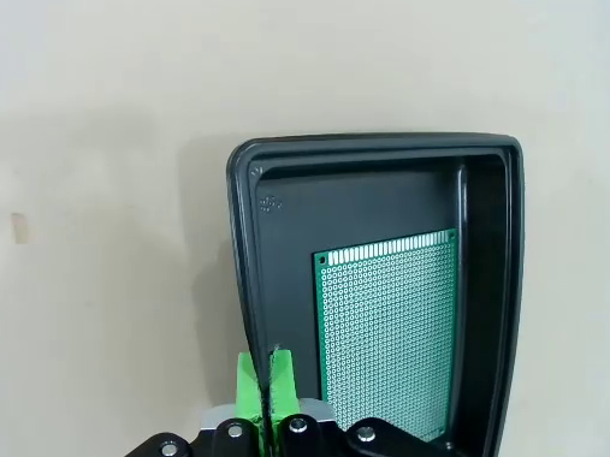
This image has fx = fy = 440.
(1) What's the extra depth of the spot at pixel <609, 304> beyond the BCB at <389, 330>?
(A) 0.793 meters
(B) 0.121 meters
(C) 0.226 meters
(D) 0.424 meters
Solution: B
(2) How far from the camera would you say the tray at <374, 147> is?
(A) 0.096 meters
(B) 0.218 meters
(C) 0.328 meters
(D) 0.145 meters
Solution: D
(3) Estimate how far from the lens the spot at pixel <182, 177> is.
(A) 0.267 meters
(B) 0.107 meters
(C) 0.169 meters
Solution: C
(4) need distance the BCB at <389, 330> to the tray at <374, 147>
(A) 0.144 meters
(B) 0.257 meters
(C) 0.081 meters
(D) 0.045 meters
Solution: C
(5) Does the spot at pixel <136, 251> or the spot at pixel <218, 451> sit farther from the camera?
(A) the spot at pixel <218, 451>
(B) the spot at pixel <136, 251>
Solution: B
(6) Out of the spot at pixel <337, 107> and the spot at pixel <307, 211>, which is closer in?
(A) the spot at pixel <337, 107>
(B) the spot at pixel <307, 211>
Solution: B
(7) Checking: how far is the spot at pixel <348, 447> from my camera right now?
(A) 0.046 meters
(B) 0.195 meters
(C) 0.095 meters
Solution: C
